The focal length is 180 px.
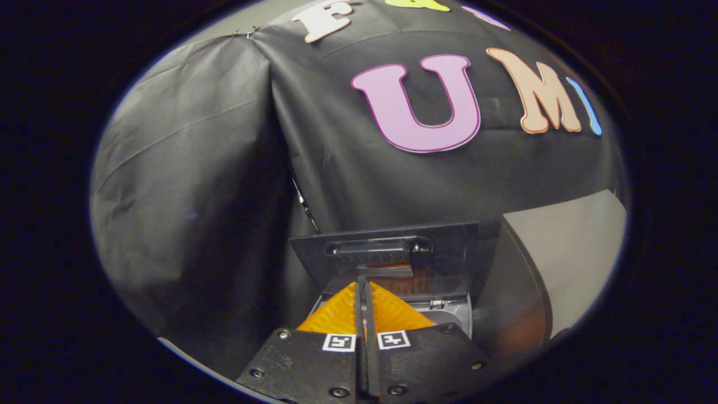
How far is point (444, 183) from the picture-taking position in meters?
0.46

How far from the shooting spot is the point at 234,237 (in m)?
0.34

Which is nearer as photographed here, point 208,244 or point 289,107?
point 208,244

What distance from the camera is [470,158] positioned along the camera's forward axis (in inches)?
15.75

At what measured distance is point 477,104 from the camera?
31.1 cm

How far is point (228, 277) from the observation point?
30.8cm

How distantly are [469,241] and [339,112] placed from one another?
466 millimetres

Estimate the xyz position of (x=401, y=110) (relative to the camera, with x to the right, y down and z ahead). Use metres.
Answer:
(0.093, -0.281, 0.390)

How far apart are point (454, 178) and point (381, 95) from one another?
12.39 inches

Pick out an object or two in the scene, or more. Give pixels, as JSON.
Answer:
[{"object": "washing machine lid", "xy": [387, 252]}]

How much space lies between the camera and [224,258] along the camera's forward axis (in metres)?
0.30

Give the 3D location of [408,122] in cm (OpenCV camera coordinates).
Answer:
(11.0, -24.9, 40.3)

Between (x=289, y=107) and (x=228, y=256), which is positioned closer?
(x=228, y=256)

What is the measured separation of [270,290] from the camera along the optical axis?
1.377 ft

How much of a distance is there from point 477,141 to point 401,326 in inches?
18.72

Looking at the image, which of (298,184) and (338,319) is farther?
(298,184)

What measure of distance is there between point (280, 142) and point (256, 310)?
547 millimetres

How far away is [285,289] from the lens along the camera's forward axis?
468 mm
